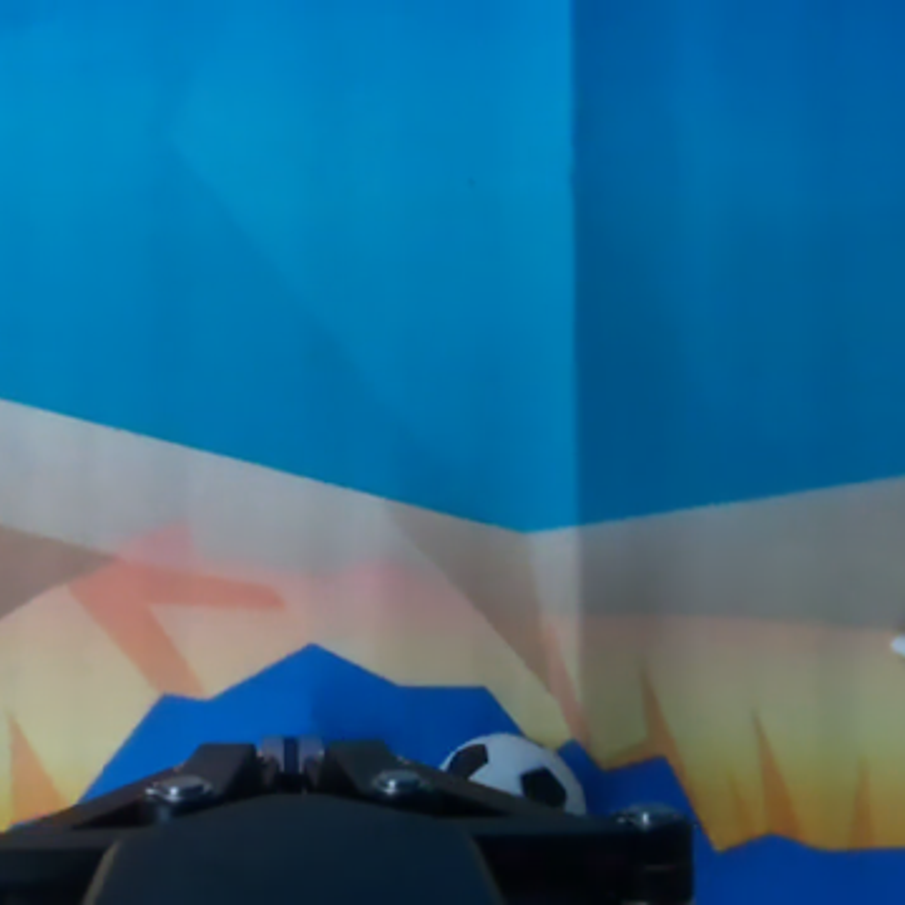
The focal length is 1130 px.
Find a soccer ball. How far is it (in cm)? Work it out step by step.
Position in the image: (501, 762)
Edge pixels: (458, 747), (580, 786)
Size in pixels = √((580 - 458)² + (786 - 747)²) = 128 px
Physical size ≈ 2.9 cm
Distance = focal length · physical size / size in pixels = 1130 · 2.9 / 128 = 25.6 cm
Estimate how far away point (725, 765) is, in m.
0.272
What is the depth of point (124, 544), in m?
0.282
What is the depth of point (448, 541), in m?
0.278
